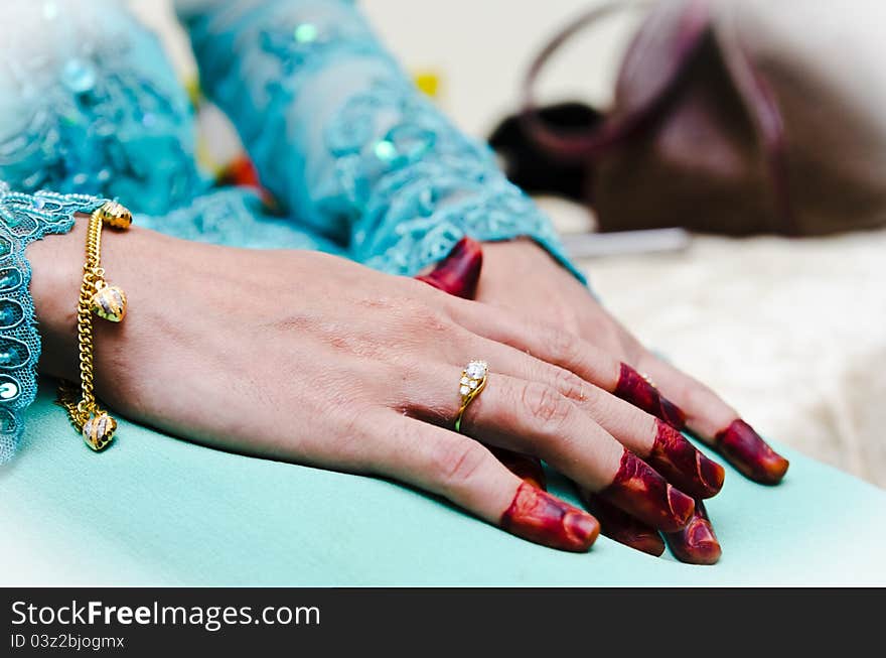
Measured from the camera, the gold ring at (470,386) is three hundred twenty-three millimetres away.
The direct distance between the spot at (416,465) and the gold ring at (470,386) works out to twenty-seven millimetres.
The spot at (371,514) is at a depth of three hundred two millimetres.
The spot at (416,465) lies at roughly three hundred nine millimetres from the camera.
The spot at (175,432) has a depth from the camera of three hundred twenty-one millimetres.
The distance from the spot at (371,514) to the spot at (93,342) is eighty-four millimetres.
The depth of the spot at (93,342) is three hundred nineteen millimetres.
